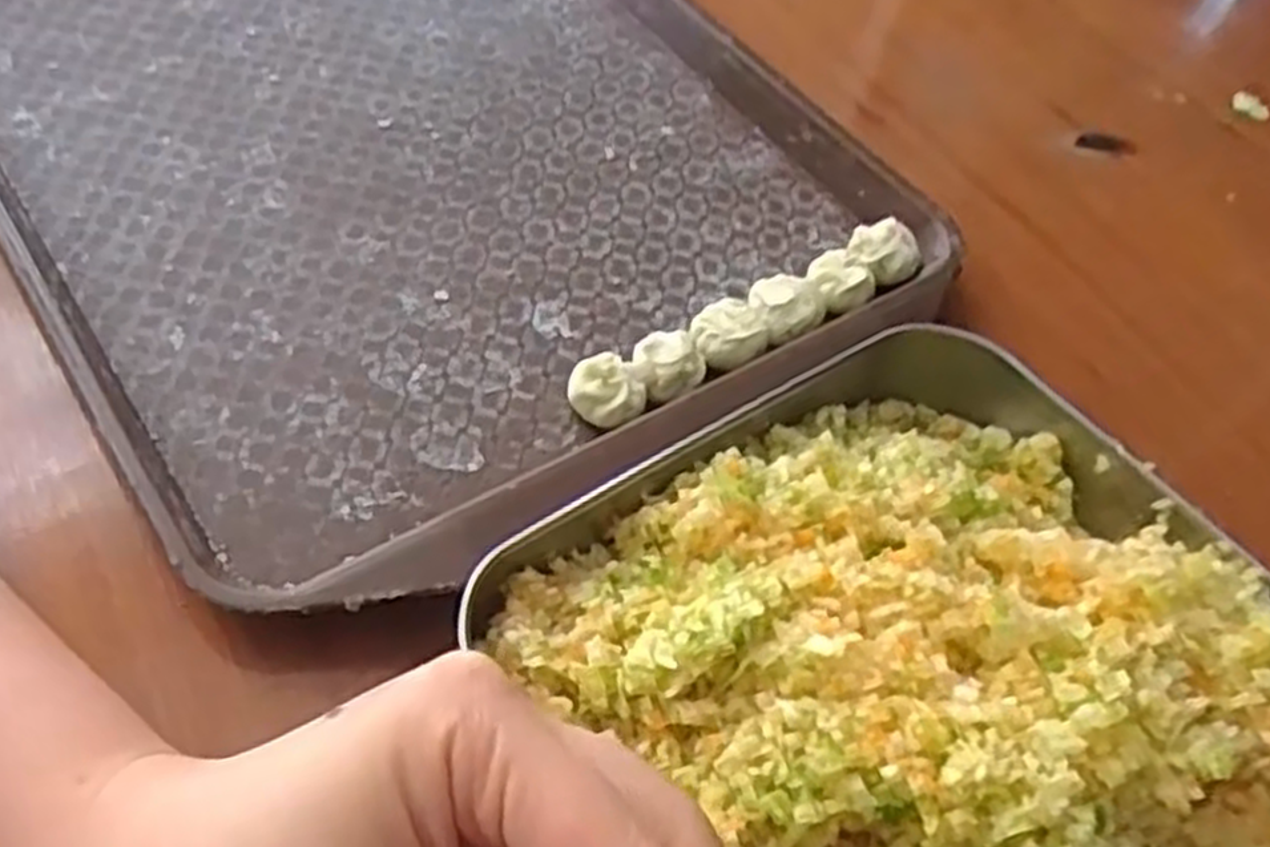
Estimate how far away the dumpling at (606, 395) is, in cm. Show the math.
Opposite edges: (570, 406), (639, 372)
Physical size: about 2.5 cm
Apparent size = sqrt((639 - 570)^2 + (406 - 372)^2) = 77 px
Focal length: about 1060 px
Distance = focal length * physical size / apparent size = 1060 * 2.5 / 77 = 34.4 cm
